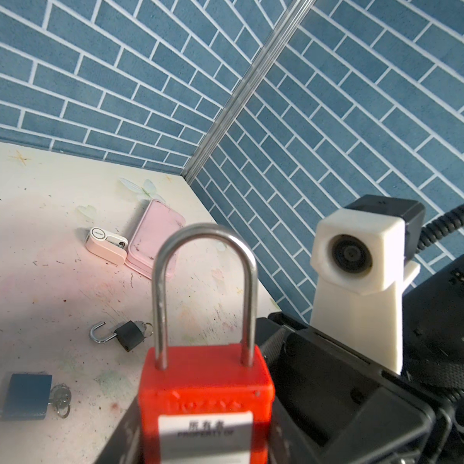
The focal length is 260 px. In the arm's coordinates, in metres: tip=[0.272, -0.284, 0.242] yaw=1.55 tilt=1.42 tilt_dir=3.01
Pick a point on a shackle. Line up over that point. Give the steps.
Shackle: at (167, 250)
Going straight down, the gripper lands at: (200, 404)
Offset right in the image: about -0.039 m
Offset up in the image: about 0.013 m
Image right, in the arm's axes = (cos(yaw), sin(yaw)) = (cos(1.55), sin(1.55)) = (0.021, 1.000)
Image up, in the arm's axes = (-sin(yaw), cos(yaw)) = (-1.000, 0.021)
Move = offset right * image right + offset up * image up = -0.039 * (0.021, 1.000) + 0.013 * (-1.000, 0.021) = (-0.014, -0.039) m
New position = tip + move = (0.272, -0.284) + (-0.014, -0.039) = (0.258, -0.323) m
Distance to move = sqrt((-0.014)^2 + (-0.039)^2) = 0.041 m
Already lined up (within 0.02 m)? 0.041 >= 0.02, so no
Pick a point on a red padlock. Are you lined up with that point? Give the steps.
Red padlock: at (206, 397)
Going straight down, the gripper lands at: (200, 404)
Offset right in the image: about -0.013 m (measured in the arm's xy plane; from this camera angle, the point appears right of the landing spot)
Offset up in the image: about -0.009 m (measured in the arm's xy plane; from this camera angle, the point appears above the landing spot)
Image right, in the arm's axes = (cos(yaw), sin(yaw)) = (cos(1.55), sin(1.55)) = (0.021, 1.000)
Image up, in the arm's axes = (-sin(yaw), cos(yaw)) = (-1.000, 0.021)
Move = offset right * image right + offset up * image up = -0.013 * (0.021, 1.000) + (-0.009) * (-1.000, 0.021) = (0.009, -0.013) m
New position = tip + move = (0.272, -0.284) + (0.009, -0.013) = (0.281, -0.297) m
Distance to move = sqrt(0.009^2 + (-0.013)^2) = 0.016 m
Lined up (within 0.02 m)? 0.016 < 0.02, so yes
